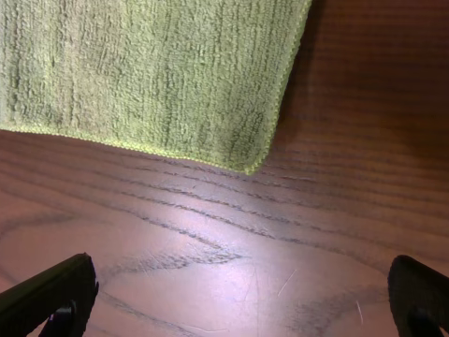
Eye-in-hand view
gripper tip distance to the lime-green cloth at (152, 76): 11.4 cm
